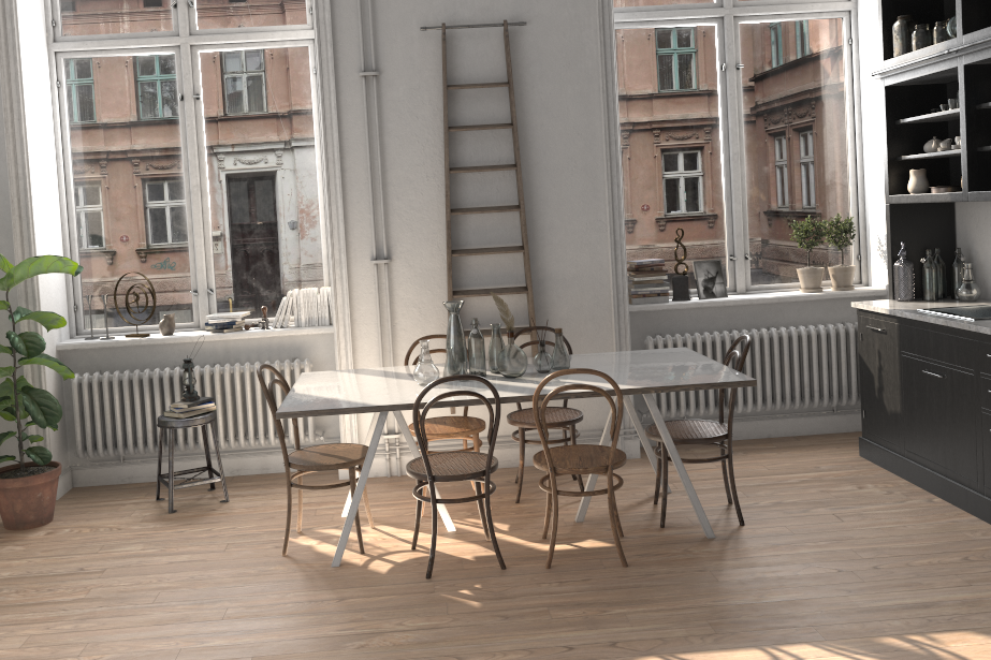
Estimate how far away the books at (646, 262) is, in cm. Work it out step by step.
Edge pixels: (627, 264), (665, 261)
Real size ~ 25.3 cm
Size in the image = sqrt((665 - 627)**2 + (264 - 261)**2) = 38 px
Focal length ~ 950 px
Distance = focal length * real size / size in the image = 950 * 25.3 / 38 = 632.5 cm
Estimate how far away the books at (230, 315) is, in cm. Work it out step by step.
Edge pixels: (206, 317), (249, 315)
Real size ~ 28.6 cm
Size in the image = sqrt((249 - 206)**2 + (317 - 315)**2) = 43 px
Distance = focal length * real size / size in the image = 950 * 28.6 / 43 = 631.9 cm
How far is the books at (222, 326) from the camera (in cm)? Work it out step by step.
Edge pixels: (205, 327), (243, 324)
Real size ~ 25.0 cm
Size in the image = sqrt((243 - 205)**2 + (327 - 324)**2) = 38 px
Distance = focal length * real size / size in the image = 950 * 25.0 / 38 = 625.0 cm
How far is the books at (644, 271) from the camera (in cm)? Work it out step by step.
Edge pixels: (627, 271), (667, 271)
Real size ~ 27.2 cm
Size in the image = 667 - 627 = 40 px
Distance = focal length * real size / size in the image = 950 * 27.2 / 40 = 646.0 cm
